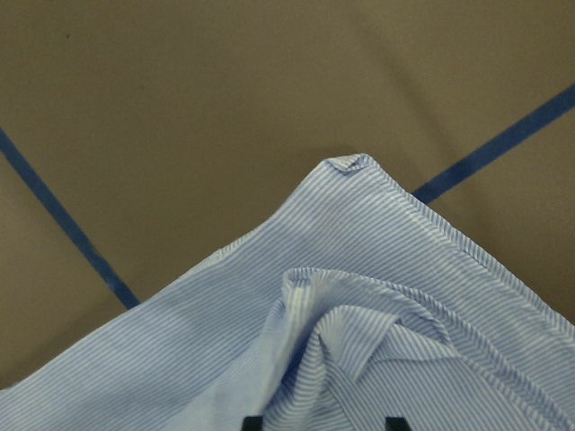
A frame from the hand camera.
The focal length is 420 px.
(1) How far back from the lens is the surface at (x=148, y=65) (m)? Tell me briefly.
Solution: The camera is separated from the surface at (x=148, y=65) by 0.220 m.
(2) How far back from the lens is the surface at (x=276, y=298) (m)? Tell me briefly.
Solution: The camera is separated from the surface at (x=276, y=298) by 0.219 m.
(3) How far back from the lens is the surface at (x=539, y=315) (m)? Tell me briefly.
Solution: The camera is separated from the surface at (x=539, y=315) by 0.206 m.
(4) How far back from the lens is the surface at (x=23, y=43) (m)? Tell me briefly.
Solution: The camera is separated from the surface at (x=23, y=43) by 0.226 m.
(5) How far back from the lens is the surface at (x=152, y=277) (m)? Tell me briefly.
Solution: The camera is separated from the surface at (x=152, y=277) by 0.239 m.
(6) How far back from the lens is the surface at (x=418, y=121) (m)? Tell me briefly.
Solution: The camera is separated from the surface at (x=418, y=121) by 0.209 m.
